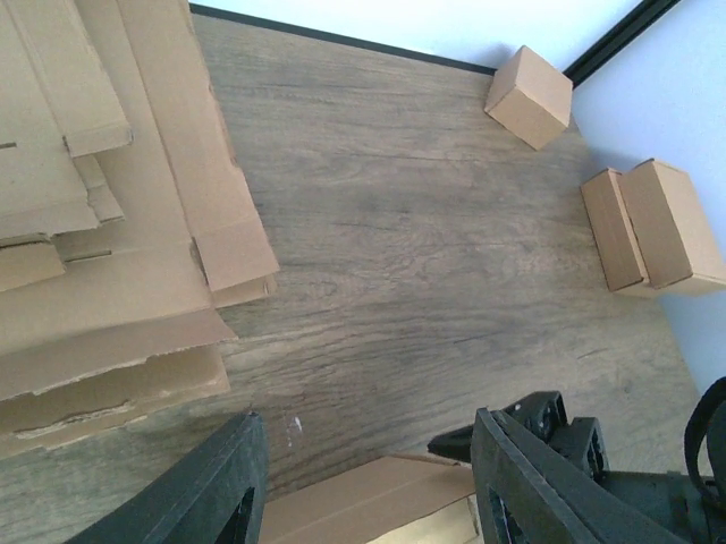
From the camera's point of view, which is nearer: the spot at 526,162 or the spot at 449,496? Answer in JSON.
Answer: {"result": "spot at 449,496"}
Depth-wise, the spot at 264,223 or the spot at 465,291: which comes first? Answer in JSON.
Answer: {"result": "spot at 264,223"}
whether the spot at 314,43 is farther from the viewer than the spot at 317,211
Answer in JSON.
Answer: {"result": true}
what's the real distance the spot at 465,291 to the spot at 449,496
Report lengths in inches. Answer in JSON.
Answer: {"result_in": 11.1}
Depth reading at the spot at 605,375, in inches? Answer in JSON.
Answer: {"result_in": 22.3}
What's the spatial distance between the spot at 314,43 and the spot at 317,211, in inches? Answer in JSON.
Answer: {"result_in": 9.5}
